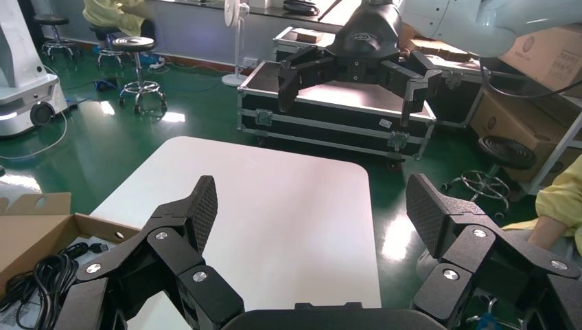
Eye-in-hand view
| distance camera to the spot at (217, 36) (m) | 3.45 |
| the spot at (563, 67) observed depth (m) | 1.74 |
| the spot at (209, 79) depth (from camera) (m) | 3.44 |
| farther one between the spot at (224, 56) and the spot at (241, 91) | spot at (224, 56) |
